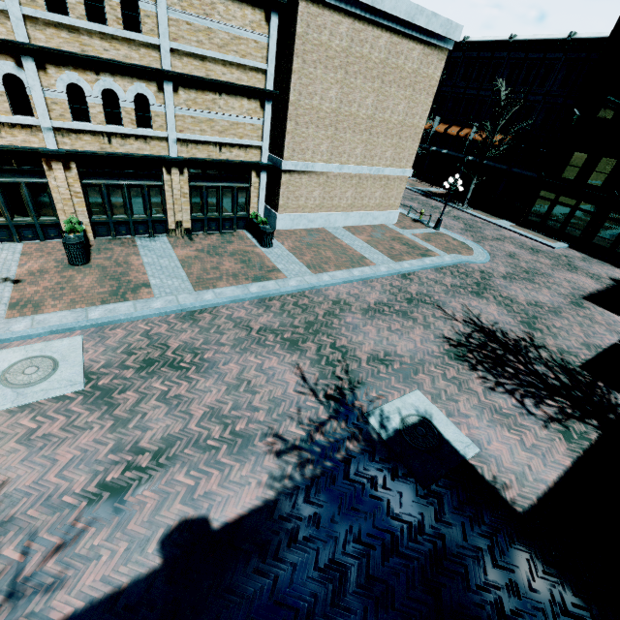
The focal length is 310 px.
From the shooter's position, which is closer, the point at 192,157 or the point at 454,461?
the point at 454,461

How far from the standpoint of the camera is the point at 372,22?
1383cm

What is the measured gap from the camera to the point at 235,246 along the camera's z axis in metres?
14.5

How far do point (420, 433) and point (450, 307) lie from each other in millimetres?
7175

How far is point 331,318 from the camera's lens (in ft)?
36.7

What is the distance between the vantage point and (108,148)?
11523 mm

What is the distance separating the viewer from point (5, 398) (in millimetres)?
6703

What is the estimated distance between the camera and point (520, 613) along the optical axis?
5.08 m

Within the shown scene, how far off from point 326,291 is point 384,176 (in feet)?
34.3

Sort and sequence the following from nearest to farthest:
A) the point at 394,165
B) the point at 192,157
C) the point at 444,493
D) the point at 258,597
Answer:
the point at 258,597
the point at 444,493
the point at 192,157
the point at 394,165

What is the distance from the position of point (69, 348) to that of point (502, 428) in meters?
11.6

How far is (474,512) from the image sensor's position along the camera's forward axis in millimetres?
6297

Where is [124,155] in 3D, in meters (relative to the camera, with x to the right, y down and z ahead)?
(-7.00, -5.83, 11.70)

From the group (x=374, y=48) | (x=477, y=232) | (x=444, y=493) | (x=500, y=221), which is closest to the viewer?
(x=444, y=493)

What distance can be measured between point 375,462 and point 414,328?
5827 mm

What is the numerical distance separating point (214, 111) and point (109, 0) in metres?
4.07

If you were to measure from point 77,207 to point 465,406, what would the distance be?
50.2 ft

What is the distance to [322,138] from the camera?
15602mm

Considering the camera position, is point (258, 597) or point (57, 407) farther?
point (57, 407)

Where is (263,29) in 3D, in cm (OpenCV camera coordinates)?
(-181, -1078, 1191)

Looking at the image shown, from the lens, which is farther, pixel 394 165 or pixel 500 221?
pixel 500 221

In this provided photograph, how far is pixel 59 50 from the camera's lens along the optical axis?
9.48m

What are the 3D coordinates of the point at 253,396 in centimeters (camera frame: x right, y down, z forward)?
(-143, 218, 780)
